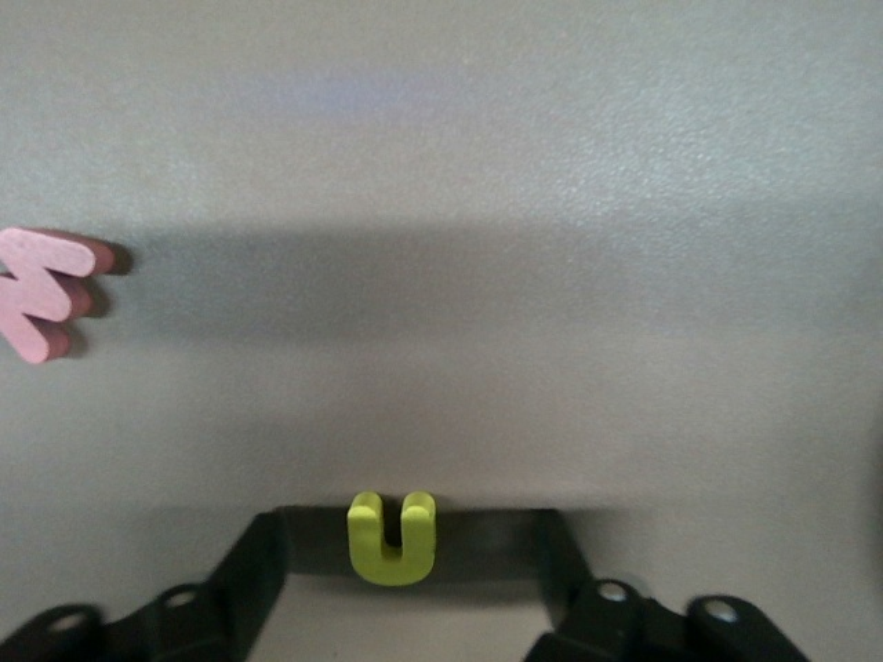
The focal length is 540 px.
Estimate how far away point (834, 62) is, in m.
0.121
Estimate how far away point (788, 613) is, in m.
0.148
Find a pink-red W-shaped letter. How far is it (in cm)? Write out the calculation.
Position in the image: (44, 295)
Opposite edges: (56, 232), (56, 357)
Apparent span = 357 - 232 = 125 px
Real span ≈ 3.3 cm
Distance from the camera = focal length * real span / apparent span = 540 * 3.3 / 125 = 14.3 cm
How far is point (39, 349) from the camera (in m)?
0.137
